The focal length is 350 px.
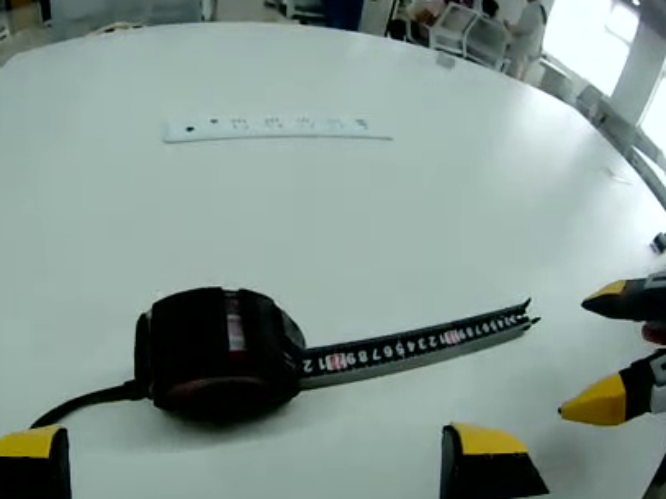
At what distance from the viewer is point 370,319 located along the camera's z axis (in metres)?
0.264

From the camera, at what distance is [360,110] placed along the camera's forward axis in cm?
50.0

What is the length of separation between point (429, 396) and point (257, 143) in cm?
31.6

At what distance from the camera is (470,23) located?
102.18 inches

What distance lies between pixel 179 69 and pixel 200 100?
0.461 feet

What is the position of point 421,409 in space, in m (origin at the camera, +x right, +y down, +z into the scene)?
(0.068, 0.113, 0.225)

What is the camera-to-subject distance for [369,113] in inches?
19.69

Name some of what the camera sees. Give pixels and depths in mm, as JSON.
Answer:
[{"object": "case", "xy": [221, 354], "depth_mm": 136}]

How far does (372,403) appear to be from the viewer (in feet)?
0.723

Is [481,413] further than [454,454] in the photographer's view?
Yes

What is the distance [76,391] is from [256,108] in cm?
39.9

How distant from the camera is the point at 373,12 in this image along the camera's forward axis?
2837 mm

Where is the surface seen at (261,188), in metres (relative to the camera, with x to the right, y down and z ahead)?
(-0.069, -0.059, 0.329)

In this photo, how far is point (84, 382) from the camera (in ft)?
0.562

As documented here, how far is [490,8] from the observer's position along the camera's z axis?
2.825 m

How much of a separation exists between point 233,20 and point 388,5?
155.8cm

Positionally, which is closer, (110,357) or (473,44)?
(110,357)
